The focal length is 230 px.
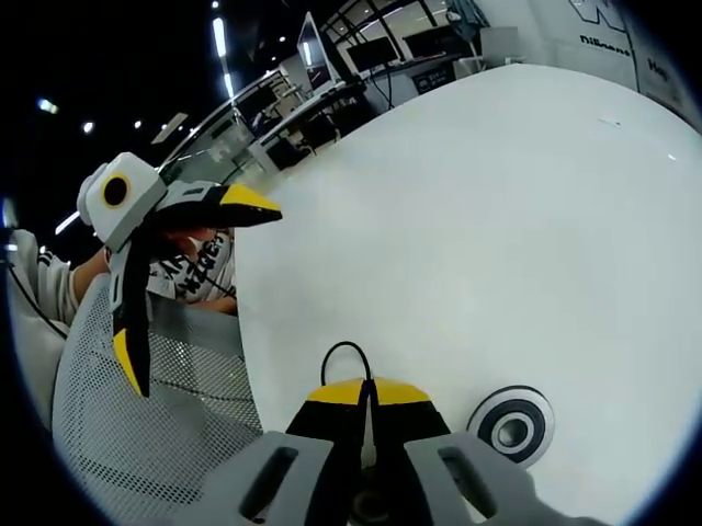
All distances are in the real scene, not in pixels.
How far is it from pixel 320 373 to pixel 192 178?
232.68 inches

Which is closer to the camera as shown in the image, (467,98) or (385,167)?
(385,167)

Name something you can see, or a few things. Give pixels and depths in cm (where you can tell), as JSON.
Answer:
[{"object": "ring", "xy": [346, 357]}, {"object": "wheel", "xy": [513, 423], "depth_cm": 6.5}]

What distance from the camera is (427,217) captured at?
0.620ft

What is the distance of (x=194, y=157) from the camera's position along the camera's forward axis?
12.560 feet

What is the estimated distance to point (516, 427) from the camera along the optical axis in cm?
6.4

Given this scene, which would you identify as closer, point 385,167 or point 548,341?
point 548,341

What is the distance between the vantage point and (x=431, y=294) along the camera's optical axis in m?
0.146

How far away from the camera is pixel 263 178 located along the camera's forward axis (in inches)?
138.98

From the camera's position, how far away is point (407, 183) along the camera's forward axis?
0.234 metres

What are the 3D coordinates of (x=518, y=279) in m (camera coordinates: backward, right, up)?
(-0.120, 0.096, -0.006)

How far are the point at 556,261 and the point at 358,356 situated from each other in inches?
5.70

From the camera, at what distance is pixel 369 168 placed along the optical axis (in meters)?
0.300

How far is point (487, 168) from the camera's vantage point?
0.191 m

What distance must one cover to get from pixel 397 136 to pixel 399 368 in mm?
347

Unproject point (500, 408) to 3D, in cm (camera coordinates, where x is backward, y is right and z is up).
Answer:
(-7.3, 5.9, -5.8)

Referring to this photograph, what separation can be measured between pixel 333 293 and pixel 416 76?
2033 mm

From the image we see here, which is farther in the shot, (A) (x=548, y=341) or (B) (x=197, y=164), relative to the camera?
(B) (x=197, y=164)
